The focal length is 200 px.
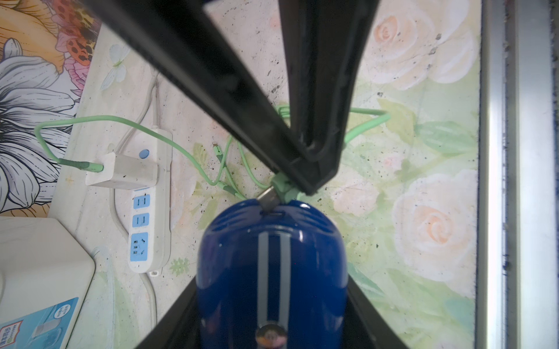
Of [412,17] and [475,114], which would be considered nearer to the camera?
[475,114]

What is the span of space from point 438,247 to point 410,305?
0.174 feet

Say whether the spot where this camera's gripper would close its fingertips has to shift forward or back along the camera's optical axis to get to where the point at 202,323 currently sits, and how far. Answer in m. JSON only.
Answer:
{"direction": "back", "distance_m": 0.027}

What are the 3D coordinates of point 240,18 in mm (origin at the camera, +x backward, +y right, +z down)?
(-310, -52, -223)

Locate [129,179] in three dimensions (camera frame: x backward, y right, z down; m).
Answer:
(-0.244, -0.179, 0.013)

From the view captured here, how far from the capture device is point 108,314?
12.09 inches

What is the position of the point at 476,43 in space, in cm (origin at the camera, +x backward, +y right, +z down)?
(-18.8, 19.4, -11.3)

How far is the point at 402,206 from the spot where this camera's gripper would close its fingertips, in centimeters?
15.3

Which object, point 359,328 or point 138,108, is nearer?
point 359,328

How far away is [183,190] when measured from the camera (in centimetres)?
29.0

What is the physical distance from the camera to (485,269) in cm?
15.8

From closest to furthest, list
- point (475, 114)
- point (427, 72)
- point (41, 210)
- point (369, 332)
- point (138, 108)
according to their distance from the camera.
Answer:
1. point (369, 332)
2. point (475, 114)
3. point (427, 72)
4. point (138, 108)
5. point (41, 210)

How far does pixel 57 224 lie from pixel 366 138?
56.7cm

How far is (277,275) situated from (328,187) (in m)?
0.162

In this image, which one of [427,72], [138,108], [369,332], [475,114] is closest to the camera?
[369,332]

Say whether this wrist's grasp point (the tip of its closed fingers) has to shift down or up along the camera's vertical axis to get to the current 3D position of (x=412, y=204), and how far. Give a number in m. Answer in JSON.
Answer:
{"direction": "up", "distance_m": 0.019}

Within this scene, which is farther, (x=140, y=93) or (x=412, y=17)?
(x=140, y=93)

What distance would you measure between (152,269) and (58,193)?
0.356m

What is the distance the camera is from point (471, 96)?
0.181m

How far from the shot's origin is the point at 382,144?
0.201m

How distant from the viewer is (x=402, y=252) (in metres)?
0.179

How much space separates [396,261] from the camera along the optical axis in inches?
7.06

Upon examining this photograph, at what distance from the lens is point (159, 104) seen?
348 mm

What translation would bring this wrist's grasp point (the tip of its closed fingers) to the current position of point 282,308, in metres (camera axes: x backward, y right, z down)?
(0.032, 0.003, -0.009)

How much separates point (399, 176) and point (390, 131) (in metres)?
0.044

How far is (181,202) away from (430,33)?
1.170ft

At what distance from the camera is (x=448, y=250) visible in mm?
168
